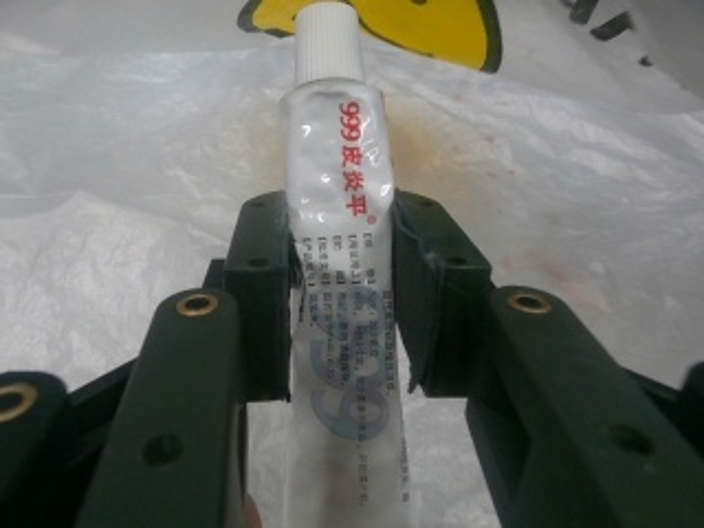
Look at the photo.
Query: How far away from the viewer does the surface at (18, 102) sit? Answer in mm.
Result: It's about 235 mm away.
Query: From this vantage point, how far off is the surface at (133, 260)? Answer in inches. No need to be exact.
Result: Its depth is about 7 in.
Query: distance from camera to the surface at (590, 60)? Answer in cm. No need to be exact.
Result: I'd say 31 cm.
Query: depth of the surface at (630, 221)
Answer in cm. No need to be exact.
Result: It's 23 cm away.
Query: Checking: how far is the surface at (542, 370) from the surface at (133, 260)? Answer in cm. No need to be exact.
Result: Around 17 cm, point to point.
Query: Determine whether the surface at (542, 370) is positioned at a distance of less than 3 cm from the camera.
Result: no
